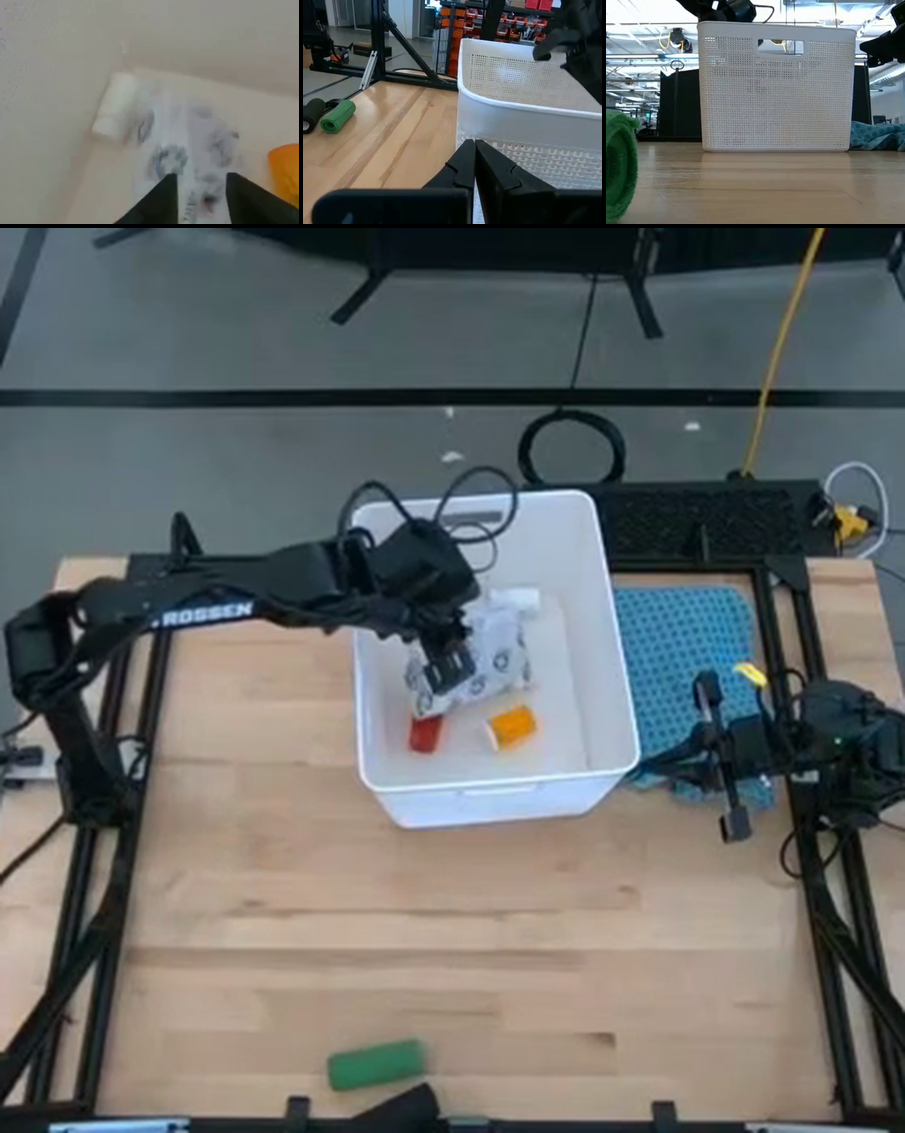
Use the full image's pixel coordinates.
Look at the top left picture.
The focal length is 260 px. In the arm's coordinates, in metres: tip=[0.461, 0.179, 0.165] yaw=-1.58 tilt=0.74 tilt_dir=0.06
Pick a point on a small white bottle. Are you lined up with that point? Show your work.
Small white bottle: pixel (113, 118)
Where the gripper would land, going straight down: (196, 216)
Gap right in the image ≈ -0.083 m
Gap up in the image ≈ 0.095 m
Image right, in the arm's axes = (cos(yaw), sin(yaw)) = (cos(-1.58), sin(-1.58)) = (-0.009, -1.000)
Image up, in the arm's axes = (-sin(yaw), cos(yaw)) = (1.000, -0.009)
Move = gap right × image right + gap up × image up = -0.083 × (-0.009, -1.000) + 0.095 × (1.000, -0.009) = (0.096, 0.082) m
New position = tip + move = (0.461, 0.179) + (0.096, 0.082) = (0.557, 0.261) m
Length of the move = √(0.096² + 0.082²) = 0.126 m
Lined up (within 0.02 m)? 0.126 ≥ 0.02, so no
